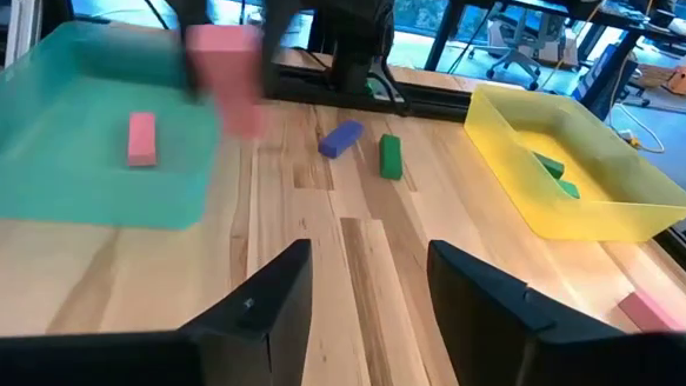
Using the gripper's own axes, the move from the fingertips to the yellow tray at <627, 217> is 11.8 in right, 4.7 in down and 11.2 in forward.
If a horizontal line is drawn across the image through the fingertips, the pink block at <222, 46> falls above it.
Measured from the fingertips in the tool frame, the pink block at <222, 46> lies 2.4 in left, 2.2 in up and 2.7 in forward.
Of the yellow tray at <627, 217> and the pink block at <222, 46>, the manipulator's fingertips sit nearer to the pink block.
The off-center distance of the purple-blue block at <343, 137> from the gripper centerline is 0.6 in left.
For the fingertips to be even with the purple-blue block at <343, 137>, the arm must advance 14.6 in.
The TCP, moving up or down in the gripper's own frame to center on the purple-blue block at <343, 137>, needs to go 2.0 in down.
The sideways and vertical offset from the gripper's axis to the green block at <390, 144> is 1.7 in right and 2.3 in down.
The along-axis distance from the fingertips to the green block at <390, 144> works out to 14.7 in.
